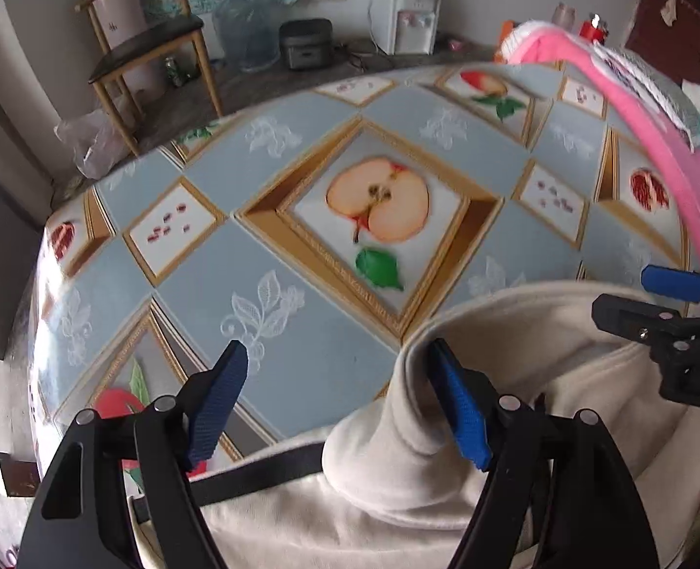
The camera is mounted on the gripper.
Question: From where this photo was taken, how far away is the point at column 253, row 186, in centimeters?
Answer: Approx. 20.3 cm

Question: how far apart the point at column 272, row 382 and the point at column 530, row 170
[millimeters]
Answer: Approx. 257 mm

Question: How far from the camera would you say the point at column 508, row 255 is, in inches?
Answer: Approx. 7.2 in

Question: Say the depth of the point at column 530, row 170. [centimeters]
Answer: Approx. 21.4 cm

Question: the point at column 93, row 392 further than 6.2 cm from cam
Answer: Yes

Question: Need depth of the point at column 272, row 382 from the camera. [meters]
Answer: Approx. 0.150 m

